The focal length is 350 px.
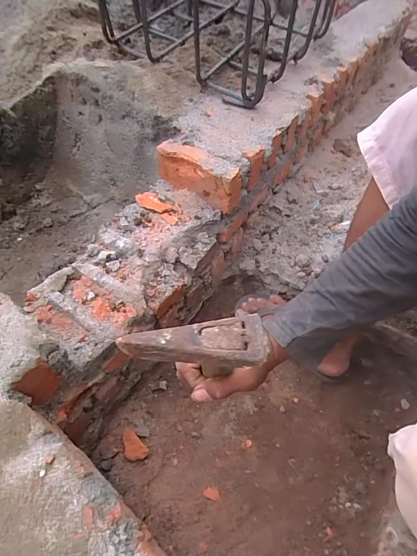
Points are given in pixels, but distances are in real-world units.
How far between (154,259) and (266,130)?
0.32 meters

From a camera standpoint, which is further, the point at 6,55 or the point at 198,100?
the point at 6,55

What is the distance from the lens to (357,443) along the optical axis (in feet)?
1.95

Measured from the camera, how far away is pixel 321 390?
0.65 m

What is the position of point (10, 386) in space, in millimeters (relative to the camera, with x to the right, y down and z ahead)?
(-198, 108, 346)

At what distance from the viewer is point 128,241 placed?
558mm

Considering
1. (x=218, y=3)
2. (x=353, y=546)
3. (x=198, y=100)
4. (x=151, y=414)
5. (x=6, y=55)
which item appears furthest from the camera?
(x=218, y=3)

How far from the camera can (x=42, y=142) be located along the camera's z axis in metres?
0.82

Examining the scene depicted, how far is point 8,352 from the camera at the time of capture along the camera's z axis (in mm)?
364

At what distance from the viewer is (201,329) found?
0.24m

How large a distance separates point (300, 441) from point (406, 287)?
1.204ft

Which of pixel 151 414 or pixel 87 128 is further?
pixel 87 128

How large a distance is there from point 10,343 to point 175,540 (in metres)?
0.37

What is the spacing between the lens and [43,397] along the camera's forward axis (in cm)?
39.3

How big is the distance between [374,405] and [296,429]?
6.19 inches

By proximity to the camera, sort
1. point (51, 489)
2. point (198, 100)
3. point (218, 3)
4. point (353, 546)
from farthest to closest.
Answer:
1. point (218, 3)
2. point (198, 100)
3. point (353, 546)
4. point (51, 489)

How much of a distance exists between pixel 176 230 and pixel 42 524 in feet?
1.38

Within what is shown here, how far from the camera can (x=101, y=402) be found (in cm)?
53.4

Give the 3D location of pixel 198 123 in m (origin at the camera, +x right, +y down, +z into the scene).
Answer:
(-0.019, -0.285, 0.639)

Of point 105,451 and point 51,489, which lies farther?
point 105,451

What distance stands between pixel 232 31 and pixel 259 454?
2.855 ft

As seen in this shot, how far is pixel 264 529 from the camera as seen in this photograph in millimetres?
516

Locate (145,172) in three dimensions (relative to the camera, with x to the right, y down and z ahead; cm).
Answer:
(-13.6, -22.7, 74.6)
